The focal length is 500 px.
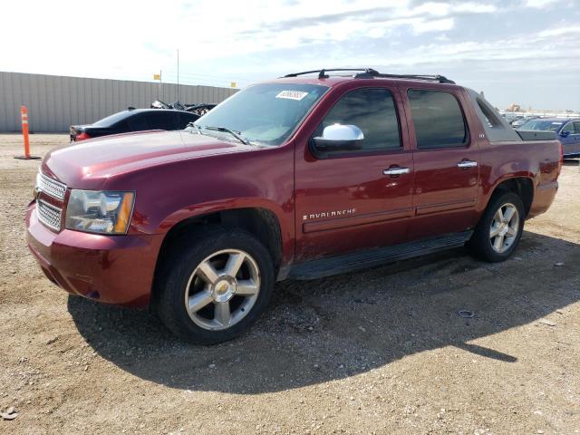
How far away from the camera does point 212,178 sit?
3.25 m

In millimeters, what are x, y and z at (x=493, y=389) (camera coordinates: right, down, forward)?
(1255, 1060, 3076)

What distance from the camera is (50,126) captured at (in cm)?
2325

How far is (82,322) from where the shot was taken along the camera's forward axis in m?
3.66

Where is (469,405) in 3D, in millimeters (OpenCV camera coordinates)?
(1049, 1097, 2908)

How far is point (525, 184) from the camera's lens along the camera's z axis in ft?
18.6

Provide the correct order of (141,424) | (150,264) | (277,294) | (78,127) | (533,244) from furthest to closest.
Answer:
(78,127) > (533,244) > (277,294) > (150,264) > (141,424)

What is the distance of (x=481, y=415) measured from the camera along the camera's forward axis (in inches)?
111

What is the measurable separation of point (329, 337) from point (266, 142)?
1506 millimetres

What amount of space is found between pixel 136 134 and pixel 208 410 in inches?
98.6

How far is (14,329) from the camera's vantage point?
11.5ft

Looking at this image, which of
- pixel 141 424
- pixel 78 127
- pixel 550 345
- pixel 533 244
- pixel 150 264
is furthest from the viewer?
pixel 78 127

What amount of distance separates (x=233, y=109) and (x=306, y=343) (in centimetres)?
222

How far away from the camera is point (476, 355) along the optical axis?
3.48m

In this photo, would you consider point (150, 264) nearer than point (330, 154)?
Yes

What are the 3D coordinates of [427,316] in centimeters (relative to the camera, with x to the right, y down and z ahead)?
(112, 81, 407)

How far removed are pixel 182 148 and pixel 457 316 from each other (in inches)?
101

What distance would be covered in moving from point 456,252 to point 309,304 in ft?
7.99

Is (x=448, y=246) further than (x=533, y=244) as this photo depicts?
No

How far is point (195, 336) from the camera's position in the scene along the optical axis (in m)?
3.35

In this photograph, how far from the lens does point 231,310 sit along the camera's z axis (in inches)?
143

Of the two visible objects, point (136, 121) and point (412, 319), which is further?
point (136, 121)

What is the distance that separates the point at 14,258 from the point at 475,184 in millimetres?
4535
